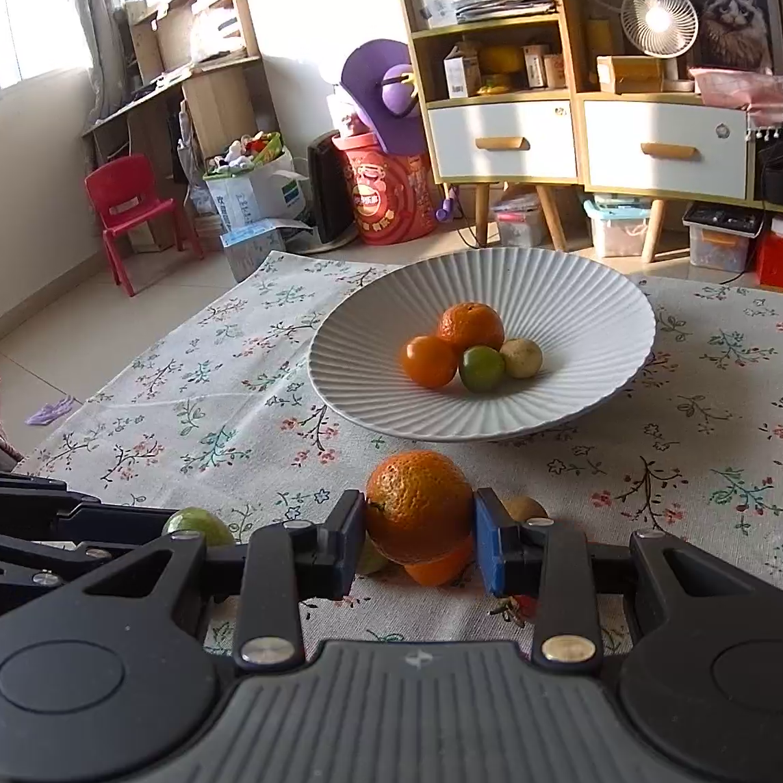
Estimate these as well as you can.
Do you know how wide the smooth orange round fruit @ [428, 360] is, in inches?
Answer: I'd put it at 1.3 inches.
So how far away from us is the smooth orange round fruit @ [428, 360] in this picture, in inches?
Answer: Roughly 11.7 inches.
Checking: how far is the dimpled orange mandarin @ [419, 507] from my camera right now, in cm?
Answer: About 13.6 centimetres from the camera.
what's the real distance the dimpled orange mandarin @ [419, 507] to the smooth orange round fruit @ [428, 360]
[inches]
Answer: 6.7 inches
